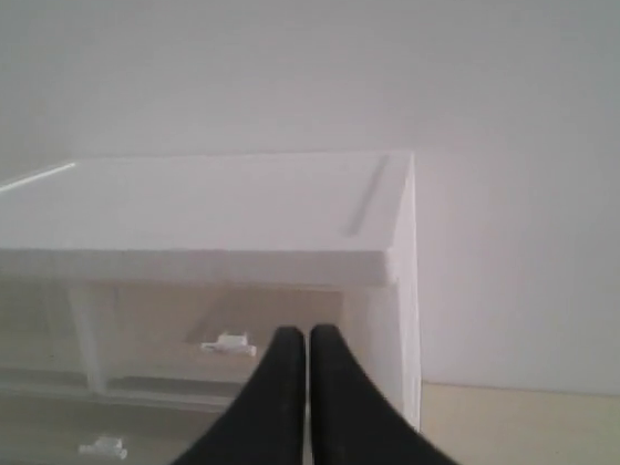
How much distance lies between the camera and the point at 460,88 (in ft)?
1.50

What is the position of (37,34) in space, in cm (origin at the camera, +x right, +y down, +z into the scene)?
(-26.6, -19.3, 53.3)

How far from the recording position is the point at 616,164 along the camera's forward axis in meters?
0.45

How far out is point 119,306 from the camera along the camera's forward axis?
313 millimetres

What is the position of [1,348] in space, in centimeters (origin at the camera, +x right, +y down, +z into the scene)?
(-18.9, 7.1, 34.1)

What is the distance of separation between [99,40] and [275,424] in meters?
0.53

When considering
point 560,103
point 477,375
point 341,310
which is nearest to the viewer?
point 341,310

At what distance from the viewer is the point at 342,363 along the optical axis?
0.319 feet

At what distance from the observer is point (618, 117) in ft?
1.44

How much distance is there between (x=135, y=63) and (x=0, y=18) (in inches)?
5.81

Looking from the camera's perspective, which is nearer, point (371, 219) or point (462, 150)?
point (371, 219)

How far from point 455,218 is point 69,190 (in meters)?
0.33

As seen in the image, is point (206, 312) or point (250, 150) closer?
point (206, 312)

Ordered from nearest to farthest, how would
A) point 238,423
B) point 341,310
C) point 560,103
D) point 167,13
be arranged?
1. point 238,423
2. point 341,310
3. point 560,103
4. point 167,13

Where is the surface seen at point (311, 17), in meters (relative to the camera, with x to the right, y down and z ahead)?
(0.001, -0.185, 0.466)

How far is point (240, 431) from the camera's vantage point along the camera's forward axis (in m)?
0.08

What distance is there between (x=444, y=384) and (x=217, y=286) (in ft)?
1.16

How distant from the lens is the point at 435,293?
52.9 centimetres

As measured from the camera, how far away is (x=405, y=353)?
322 mm

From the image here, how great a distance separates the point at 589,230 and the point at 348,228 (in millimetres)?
284

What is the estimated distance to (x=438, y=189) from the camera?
0.49m

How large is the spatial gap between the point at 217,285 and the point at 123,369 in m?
0.10

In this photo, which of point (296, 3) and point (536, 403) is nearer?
point (296, 3)
